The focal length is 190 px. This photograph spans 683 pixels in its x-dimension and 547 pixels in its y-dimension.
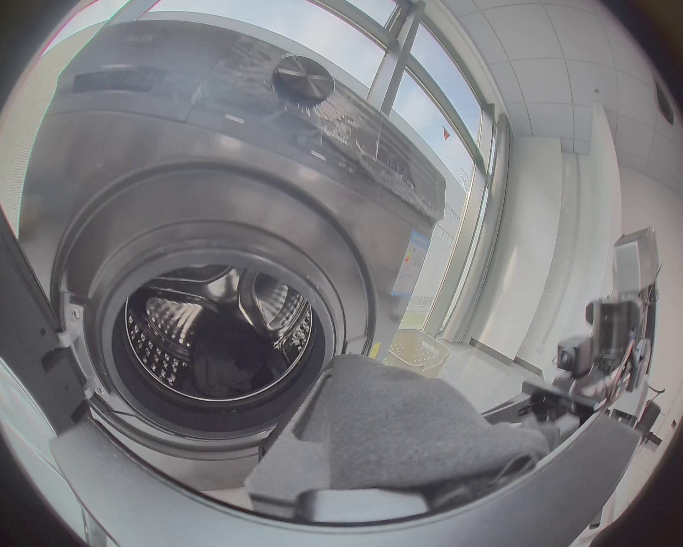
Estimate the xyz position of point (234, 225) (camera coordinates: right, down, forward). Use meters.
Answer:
(-0.098, -0.043, 0.153)

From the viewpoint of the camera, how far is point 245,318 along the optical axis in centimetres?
45.6

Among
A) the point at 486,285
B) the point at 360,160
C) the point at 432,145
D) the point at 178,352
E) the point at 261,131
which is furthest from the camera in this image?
the point at 486,285

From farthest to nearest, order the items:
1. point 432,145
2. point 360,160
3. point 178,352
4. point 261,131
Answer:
point 432,145
point 178,352
point 360,160
point 261,131

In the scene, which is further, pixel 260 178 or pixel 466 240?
pixel 466 240

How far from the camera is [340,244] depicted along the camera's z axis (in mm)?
215

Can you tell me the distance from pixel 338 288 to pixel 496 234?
2336mm

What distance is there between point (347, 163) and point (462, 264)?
1.93 metres

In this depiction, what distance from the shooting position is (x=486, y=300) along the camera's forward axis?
5.948 ft

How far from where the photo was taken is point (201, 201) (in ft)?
0.42

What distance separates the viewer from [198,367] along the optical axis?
0.27 meters

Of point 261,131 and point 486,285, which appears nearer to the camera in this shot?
point 261,131

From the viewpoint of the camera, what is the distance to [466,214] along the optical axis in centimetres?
165.9

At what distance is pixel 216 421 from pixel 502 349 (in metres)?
2.58

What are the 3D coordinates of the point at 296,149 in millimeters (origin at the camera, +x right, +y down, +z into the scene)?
(-41, -114, 148)

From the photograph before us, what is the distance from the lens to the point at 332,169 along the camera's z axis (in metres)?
0.17

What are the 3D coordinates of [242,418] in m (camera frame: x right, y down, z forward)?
(-0.172, 0.256, 0.246)

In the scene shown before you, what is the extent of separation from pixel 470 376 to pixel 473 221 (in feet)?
4.86

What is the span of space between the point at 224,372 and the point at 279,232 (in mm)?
315

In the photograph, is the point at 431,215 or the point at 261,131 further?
the point at 431,215

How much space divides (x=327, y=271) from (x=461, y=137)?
2.04 metres

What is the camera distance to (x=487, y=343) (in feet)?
5.72

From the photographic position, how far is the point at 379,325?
0.30 meters
